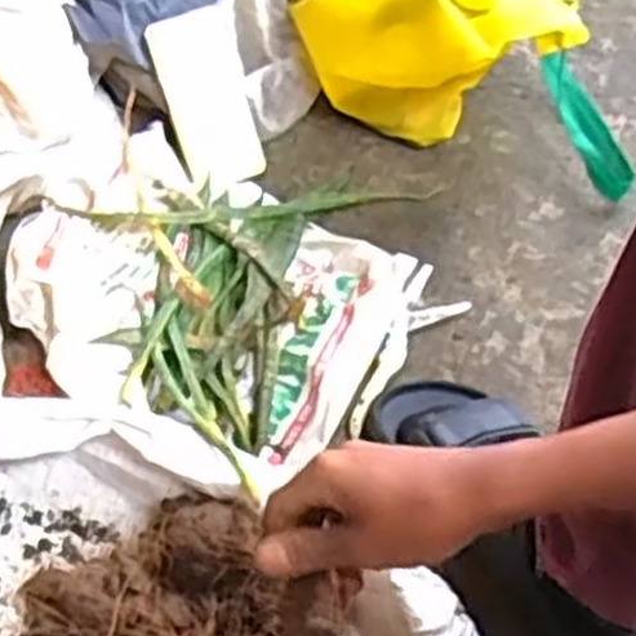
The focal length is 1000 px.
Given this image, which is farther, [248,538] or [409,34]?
[409,34]

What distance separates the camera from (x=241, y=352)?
0.868m

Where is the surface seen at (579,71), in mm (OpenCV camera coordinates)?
(270, -258, 1104)

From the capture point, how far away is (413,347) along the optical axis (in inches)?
35.85

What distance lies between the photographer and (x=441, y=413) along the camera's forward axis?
0.821 metres

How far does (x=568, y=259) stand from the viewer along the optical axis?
979 mm

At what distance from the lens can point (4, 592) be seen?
0.751 meters

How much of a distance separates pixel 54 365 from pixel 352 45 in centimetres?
40.1

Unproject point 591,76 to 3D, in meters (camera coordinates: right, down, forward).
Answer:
(0.282, -0.252, 1.104)

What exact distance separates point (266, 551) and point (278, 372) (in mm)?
343

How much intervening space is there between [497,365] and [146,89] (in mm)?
417

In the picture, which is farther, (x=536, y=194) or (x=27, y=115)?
(x=536, y=194)

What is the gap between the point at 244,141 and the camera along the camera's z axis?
97.8 cm

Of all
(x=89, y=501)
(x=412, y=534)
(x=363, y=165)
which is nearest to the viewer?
(x=412, y=534)

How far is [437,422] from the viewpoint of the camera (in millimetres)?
804

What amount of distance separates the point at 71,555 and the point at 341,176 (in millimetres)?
459

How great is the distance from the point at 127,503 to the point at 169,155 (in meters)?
0.345

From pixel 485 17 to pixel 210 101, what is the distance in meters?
0.269

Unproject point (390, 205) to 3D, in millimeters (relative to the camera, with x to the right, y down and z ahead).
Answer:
(67, -107, 978)

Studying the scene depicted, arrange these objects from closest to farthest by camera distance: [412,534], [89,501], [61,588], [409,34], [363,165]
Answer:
[412,534] < [61,588] < [89,501] < [409,34] < [363,165]

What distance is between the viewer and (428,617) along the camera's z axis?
726mm

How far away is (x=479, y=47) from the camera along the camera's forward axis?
867mm

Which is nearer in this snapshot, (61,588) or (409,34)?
(61,588)
